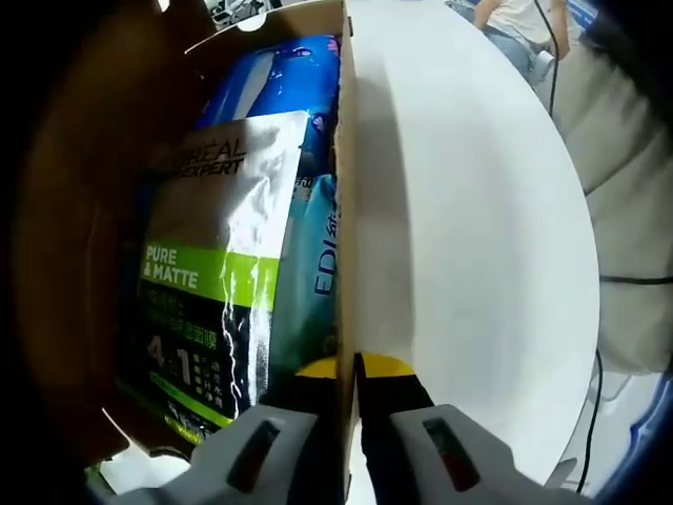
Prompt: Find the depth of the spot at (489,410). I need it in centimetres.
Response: Around 10.2 cm.

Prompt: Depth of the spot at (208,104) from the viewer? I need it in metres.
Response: Estimated at 0.104 m.

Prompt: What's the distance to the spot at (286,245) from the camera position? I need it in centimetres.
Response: Somewhere near 7.7 cm.

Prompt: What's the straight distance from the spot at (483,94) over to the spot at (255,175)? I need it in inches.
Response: My estimate is 8.7 in.

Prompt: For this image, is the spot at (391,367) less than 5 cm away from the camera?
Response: No.

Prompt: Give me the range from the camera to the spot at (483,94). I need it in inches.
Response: Close to 5.7 in.

